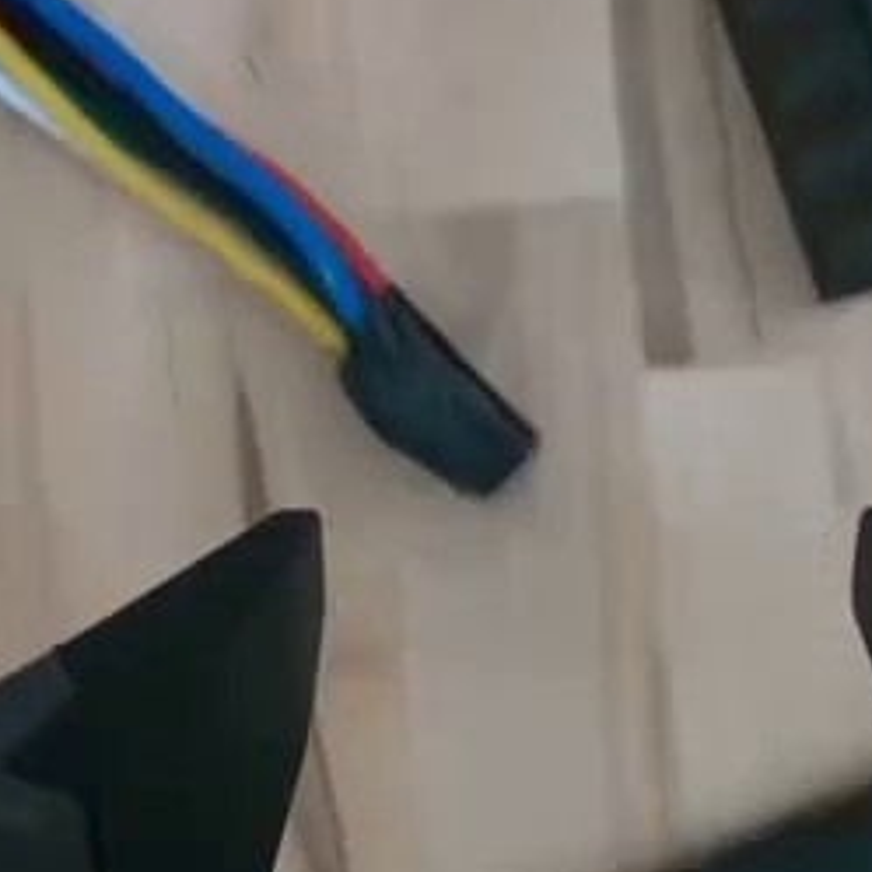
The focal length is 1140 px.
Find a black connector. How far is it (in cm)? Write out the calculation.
Position in the image: (432, 407)
Edge pixels: (357, 333), (506, 481)
Apparent span = sqrt((506 - 357)^2 + (481 - 333)^2) = 210 px
True span ≈ 3.5 cm
Distance from the camera = focal length * true span / apparent span = 1140 * 3.5 / 210 = 19.0 cm
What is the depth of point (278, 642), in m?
0.091
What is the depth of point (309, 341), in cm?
19.5
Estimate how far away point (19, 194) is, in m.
0.191
